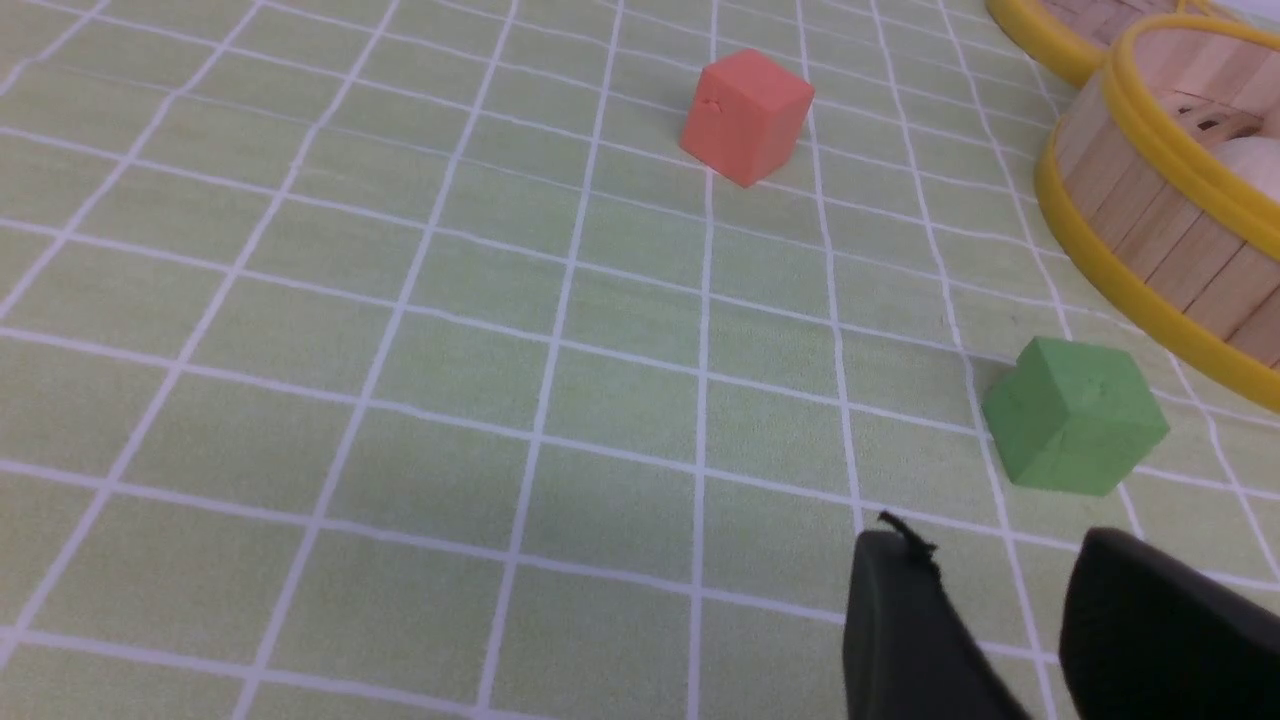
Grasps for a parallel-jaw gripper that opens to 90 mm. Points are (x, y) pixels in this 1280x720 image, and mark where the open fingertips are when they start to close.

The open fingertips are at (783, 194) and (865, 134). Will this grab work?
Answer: No

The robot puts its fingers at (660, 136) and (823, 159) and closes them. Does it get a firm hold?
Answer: Yes

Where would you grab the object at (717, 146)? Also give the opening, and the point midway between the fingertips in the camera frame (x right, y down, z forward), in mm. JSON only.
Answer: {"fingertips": [[686, 103], [795, 172]], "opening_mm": 56, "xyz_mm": [39, -96, 372]}

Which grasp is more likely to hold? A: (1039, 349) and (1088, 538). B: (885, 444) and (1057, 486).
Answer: A

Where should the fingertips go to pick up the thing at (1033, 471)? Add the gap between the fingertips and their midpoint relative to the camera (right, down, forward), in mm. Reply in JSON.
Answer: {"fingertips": [[1000, 354], [1061, 514]], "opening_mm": 67, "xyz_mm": [124, 18, 294]}

